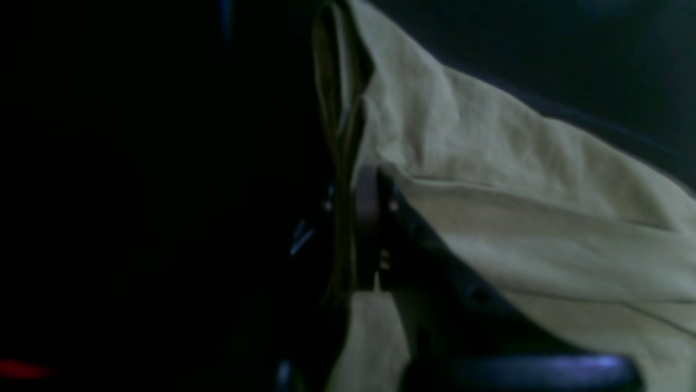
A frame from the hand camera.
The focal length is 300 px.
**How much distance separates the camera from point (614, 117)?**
approximately 20.2 cm

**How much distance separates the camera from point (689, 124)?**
approximately 22.5 cm

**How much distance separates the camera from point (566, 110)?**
approximately 19.1 cm

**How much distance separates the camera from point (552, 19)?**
approximately 19.6 cm

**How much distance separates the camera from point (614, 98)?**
approximately 20.4 cm

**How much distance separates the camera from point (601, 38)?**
approximately 20.7 cm

